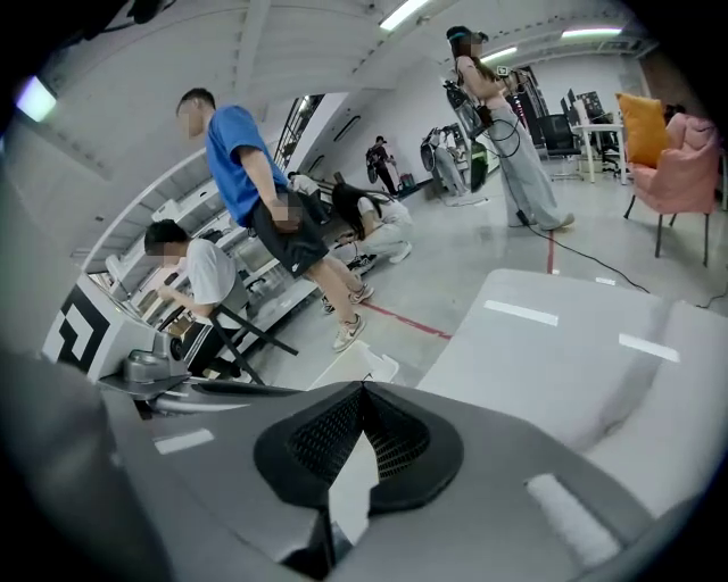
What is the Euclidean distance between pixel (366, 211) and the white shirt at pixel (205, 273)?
Roughly 1226 millimeters
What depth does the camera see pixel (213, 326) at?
Roughly 805 millimeters
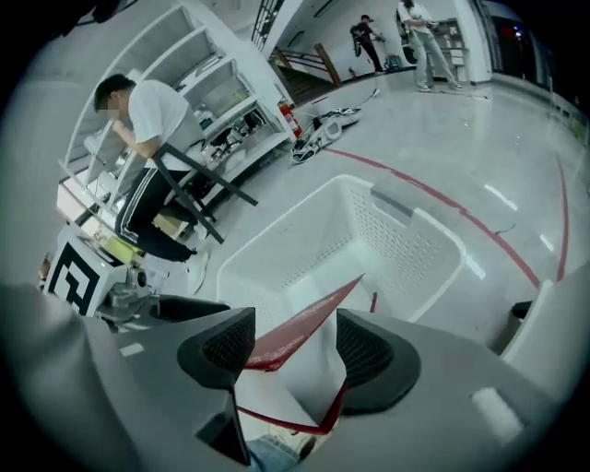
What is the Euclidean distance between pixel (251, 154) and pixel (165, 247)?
Roughly 1167 millimeters
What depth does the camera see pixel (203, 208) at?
Roughly 1100 millimeters
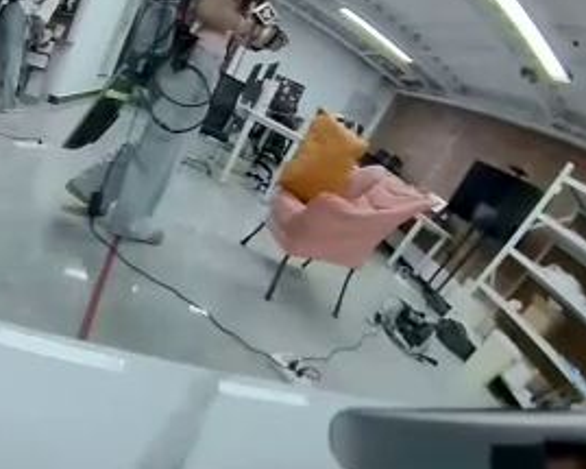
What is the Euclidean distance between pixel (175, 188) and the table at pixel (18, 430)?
Roughly 2387 millimeters
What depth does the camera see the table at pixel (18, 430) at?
Roughly 217 millimeters
